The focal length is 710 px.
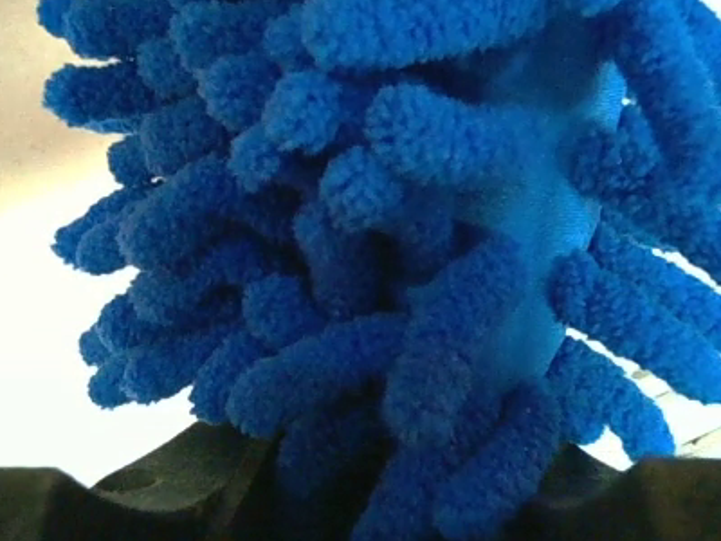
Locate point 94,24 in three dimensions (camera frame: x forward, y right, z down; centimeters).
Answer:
(9.3, -3.5, -3.2)

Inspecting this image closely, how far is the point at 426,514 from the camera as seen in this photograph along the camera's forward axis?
75 mm

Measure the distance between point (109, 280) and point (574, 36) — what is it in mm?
243

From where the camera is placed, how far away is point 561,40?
0.074m

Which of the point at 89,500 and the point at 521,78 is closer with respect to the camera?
the point at 89,500

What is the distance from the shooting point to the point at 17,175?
27.0cm

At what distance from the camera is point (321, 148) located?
0.073 metres

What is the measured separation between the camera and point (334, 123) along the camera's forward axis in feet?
0.235

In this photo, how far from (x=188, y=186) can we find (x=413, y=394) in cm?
3.5

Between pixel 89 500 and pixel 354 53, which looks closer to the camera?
pixel 89 500

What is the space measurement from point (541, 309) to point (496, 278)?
1.1 cm

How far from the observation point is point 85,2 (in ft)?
0.305

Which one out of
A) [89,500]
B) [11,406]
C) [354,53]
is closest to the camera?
[89,500]

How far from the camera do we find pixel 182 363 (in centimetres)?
9.4

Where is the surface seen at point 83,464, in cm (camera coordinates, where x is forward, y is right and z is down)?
(29.5, -11.4, 8.0)

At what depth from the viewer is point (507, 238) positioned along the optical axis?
77 millimetres

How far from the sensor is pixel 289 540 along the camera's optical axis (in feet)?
0.292

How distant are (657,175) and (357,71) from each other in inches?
1.34

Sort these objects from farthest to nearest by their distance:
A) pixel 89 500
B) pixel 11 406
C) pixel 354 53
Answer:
pixel 11 406 > pixel 354 53 > pixel 89 500

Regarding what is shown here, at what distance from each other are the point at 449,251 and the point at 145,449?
254mm

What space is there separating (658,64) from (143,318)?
0.221 feet

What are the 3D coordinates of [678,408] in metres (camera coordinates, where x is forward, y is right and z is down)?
(0.325, 0.148, 0.064)
